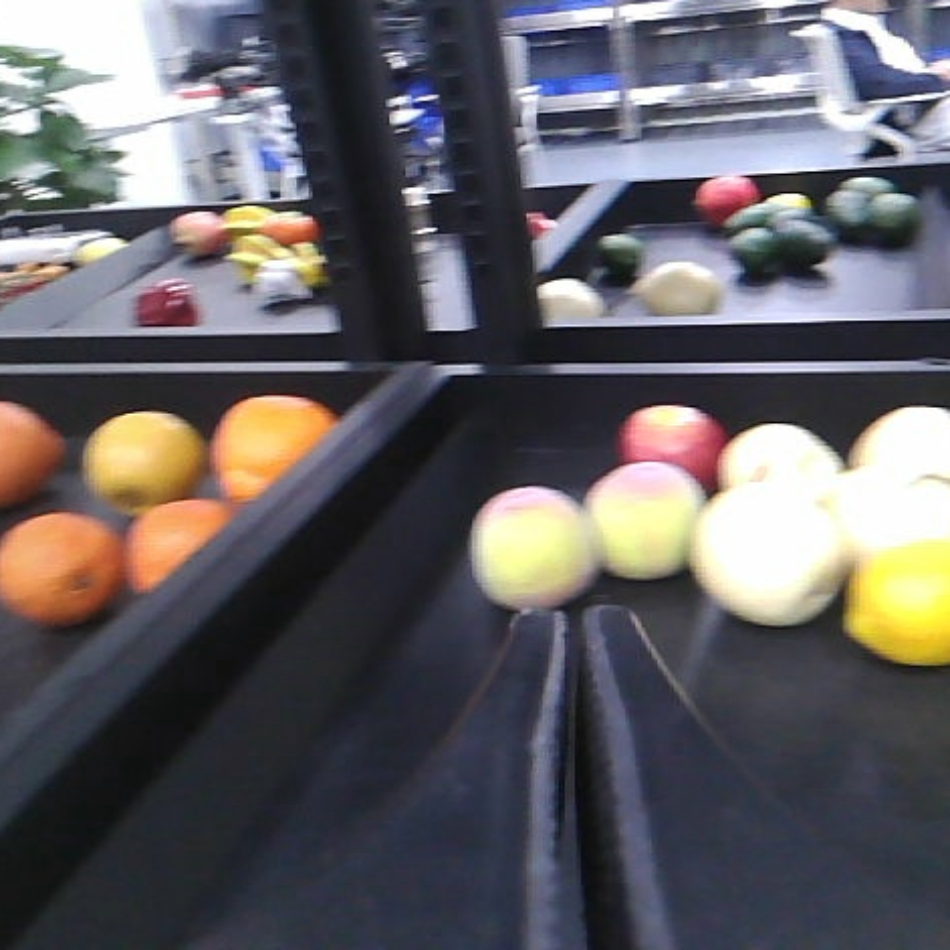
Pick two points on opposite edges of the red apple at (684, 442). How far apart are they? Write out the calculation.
Real span ≈ 7.1 cm
Edge pixels: (624, 423), (718, 454)
Apparent span = √((718 - 624)² + (454 - 423)²) = 99 px
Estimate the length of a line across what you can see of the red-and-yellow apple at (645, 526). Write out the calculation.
Real span ≈ 7.6 cm
Edge pixels: (645, 462), (645, 579)
Apparent span = 579 - 462 = 117 px
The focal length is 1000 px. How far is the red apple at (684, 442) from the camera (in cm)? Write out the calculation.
Distance = focal length × real span / apparent span = 1000 × 7.1 / 99 = 71.7 cm
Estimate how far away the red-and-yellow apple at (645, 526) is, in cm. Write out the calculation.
Distance = focal length × real span / apparent span = 1000 × 7.6 / 117 = 65.0 cm
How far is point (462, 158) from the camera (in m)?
0.800
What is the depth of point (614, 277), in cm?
130.2
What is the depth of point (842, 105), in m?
3.130
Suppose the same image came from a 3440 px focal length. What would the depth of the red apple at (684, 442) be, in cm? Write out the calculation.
Distance = focal length × real span / apparent span = 3440 × 7.1 / 99 = 246.7 cm
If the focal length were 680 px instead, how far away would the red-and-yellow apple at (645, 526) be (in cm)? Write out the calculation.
Distance = focal length × real span / apparent span = 680 × 7.6 / 117 = 44.2 cm
